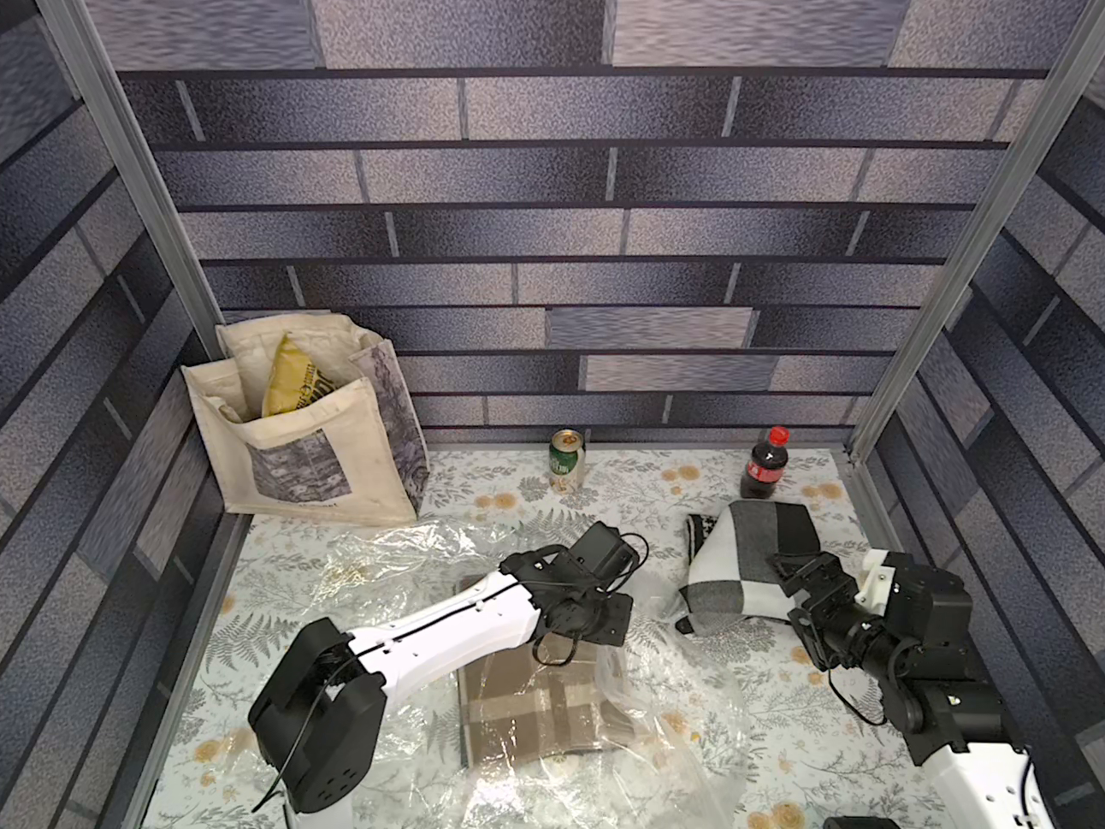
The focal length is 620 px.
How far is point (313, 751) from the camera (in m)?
0.463
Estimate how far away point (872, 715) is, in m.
0.894
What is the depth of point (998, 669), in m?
0.903
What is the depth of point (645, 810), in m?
0.815
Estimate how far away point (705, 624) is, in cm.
96.4
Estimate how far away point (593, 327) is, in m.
1.075
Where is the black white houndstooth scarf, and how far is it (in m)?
(697, 524), 1.053 m
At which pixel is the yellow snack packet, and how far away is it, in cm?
(293, 382), 99.7 cm
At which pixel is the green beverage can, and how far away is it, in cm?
(567, 454), 107.6 cm
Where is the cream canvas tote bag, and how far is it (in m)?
(316, 421), 0.901 m
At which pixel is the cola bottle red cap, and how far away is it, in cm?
(770, 456), 106.8 cm
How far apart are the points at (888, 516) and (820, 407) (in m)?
0.244
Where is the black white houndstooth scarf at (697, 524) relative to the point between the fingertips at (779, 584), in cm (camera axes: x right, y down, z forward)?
-2.9, -6.5, 27.8
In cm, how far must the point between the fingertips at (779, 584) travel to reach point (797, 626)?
5.6
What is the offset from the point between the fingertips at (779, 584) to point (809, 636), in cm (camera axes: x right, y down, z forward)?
0.4, 4.9, -7.6
